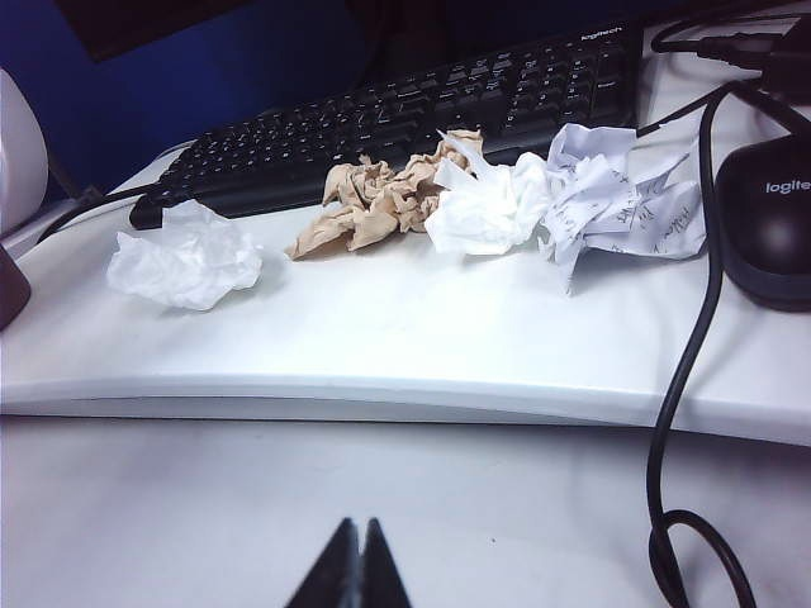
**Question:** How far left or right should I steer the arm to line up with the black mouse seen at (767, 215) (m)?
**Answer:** Roughly 0.129 m right.

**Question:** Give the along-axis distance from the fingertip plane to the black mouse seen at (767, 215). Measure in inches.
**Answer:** 5.0 in forward.

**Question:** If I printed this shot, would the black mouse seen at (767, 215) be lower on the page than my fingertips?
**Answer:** No.

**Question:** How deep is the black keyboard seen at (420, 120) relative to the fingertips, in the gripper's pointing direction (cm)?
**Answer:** That'd be 37.2 cm.

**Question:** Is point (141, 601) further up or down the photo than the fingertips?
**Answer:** In the photo, point (141, 601) appears further down.

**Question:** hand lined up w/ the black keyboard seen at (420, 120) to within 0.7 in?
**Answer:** No

